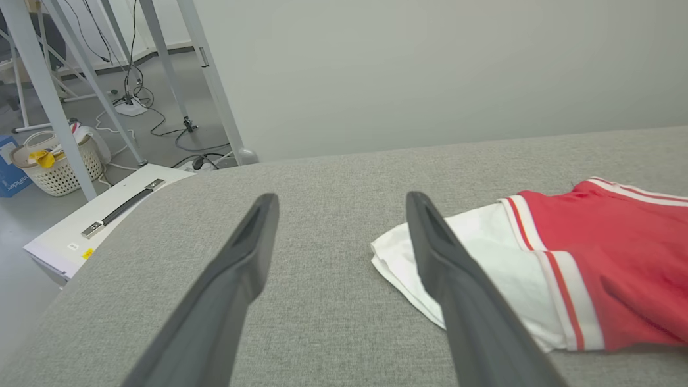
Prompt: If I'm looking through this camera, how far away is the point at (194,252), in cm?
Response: 26 cm from the camera.

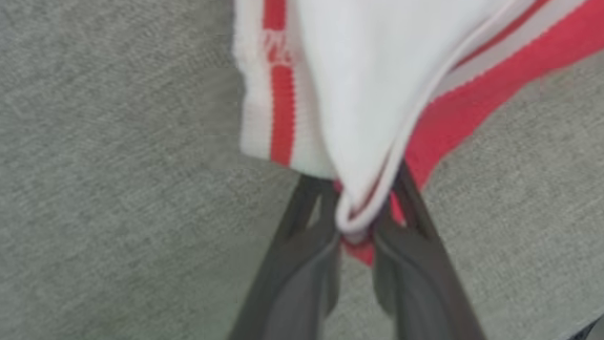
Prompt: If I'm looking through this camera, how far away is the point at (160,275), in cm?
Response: 12 cm from the camera.

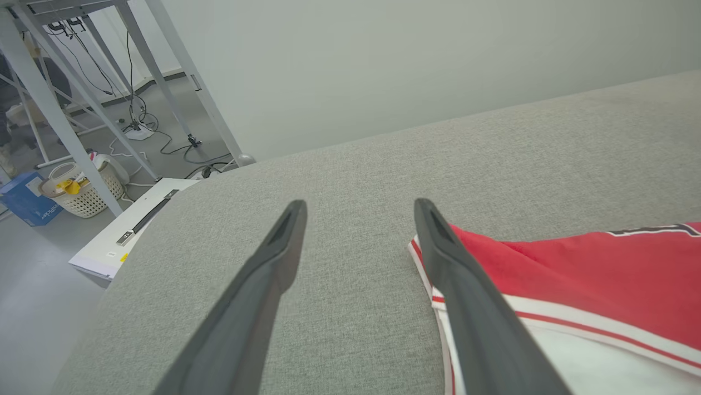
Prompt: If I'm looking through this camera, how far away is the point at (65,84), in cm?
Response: 163 cm from the camera.

